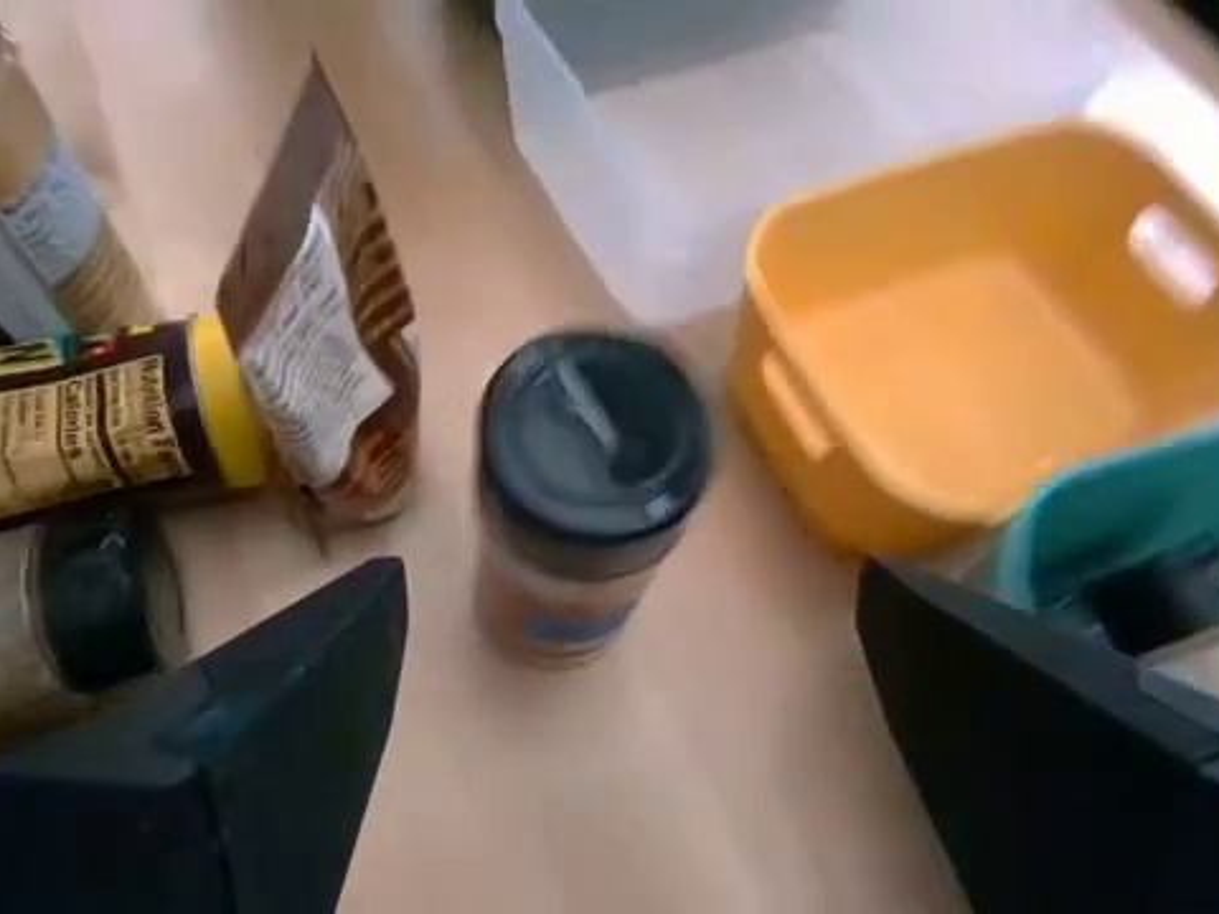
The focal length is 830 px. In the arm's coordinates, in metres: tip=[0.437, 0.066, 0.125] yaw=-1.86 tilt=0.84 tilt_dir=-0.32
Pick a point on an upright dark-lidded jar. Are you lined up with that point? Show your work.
Upright dark-lidded jar: at (585, 496)
Going straight down, the gripper lands at: (585, 748)
Gap right in the picture ≈ -0.006 m
Gap up in the picture ≈ 0.026 m
Picture right, in the arm's axes = (cos(yaw), sin(yaw)) = (cos(-1.86), sin(-1.86)) = (-0.285, -0.958)
Picture up, in the arm's axes = (-sin(yaw), cos(yaw)) = (0.958, -0.285)
Move = gap right × picture right + gap up × picture up = -0.006 × (-0.285, -0.958) + 0.026 × (0.958, -0.285) = (0.027, -0.002) m
Goal = tip + move = (0.437, 0.066) + (0.027, -0.002) = (0.464, 0.064) m
Distance to move = √(0.027² + (-0.002)²) = 0.027 m
Lined up (within 0.02 m)? 0.027 ≥ 0.02, so no
